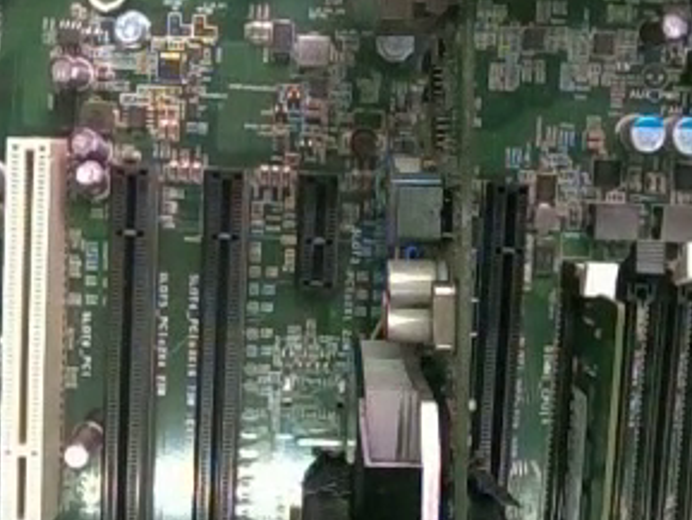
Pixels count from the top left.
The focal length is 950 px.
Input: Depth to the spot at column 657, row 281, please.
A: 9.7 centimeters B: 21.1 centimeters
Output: B
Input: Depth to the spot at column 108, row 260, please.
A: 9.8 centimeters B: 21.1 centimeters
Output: B
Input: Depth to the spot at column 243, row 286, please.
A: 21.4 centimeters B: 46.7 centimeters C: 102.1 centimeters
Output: A
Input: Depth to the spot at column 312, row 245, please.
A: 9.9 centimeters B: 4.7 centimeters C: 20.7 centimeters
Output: C
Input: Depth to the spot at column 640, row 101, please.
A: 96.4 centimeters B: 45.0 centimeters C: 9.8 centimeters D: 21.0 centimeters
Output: D
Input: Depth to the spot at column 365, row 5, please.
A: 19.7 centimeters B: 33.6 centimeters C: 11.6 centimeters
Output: A
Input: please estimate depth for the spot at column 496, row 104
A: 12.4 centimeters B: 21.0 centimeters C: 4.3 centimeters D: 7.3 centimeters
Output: B
